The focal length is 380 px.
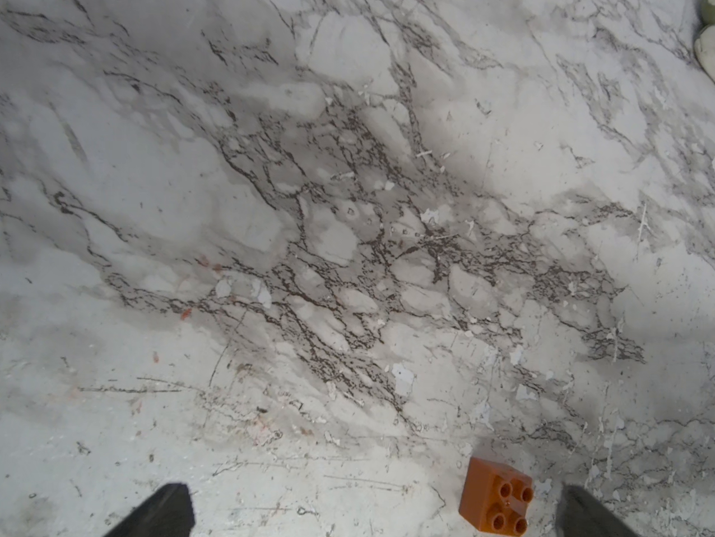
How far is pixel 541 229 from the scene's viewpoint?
250 mm

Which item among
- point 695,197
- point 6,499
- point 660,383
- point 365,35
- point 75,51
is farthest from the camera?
point 695,197

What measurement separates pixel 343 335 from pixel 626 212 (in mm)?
236

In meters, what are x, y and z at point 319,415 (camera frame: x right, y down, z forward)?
(-0.019, 0.071, 0.190)

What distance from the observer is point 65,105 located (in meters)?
0.164

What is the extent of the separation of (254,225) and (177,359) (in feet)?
0.222

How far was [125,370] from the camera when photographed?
0.163m

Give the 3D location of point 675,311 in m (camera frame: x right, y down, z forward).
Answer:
(0.254, 0.033, 0.292)

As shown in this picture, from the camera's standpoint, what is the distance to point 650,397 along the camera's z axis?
276 millimetres

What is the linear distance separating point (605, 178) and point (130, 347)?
1.031 feet

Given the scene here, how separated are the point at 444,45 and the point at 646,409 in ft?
0.925

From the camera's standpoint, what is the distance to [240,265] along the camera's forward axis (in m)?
0.183

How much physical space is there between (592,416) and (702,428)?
5.07 inches

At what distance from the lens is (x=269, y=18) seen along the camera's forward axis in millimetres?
197

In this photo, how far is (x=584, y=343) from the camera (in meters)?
0.256

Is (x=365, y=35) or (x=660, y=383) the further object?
(x=660, y=383)

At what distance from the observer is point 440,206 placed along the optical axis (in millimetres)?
224

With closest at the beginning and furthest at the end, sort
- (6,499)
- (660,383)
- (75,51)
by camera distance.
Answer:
1. (6,499)
2. (75,51)
3. (660,383)

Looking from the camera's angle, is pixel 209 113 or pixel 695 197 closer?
pixel 209 113

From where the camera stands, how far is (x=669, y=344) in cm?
28.7

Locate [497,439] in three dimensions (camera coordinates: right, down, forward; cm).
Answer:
(8.7, 9.9, 22.7)

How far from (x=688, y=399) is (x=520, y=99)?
0.853 feet

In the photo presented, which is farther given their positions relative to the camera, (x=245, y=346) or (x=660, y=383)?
(x=660, y=383)
